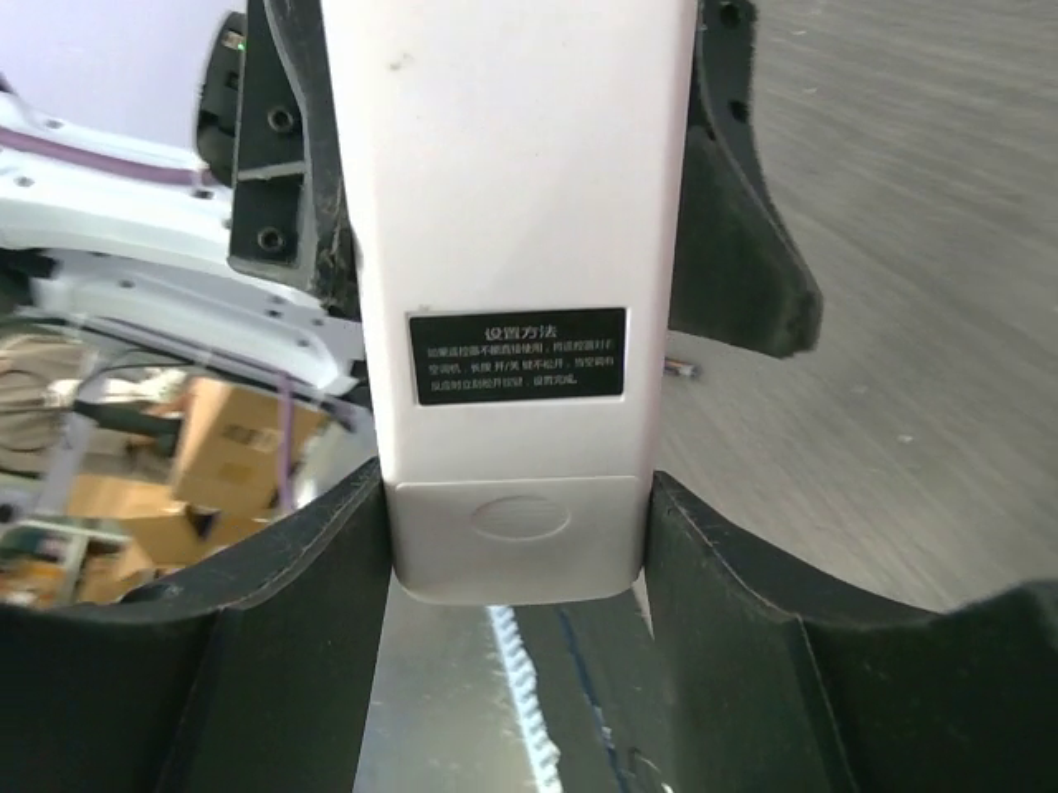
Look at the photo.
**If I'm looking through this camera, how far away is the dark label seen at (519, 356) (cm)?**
11.0 cm

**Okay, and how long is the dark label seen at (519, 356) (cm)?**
3.6 cm

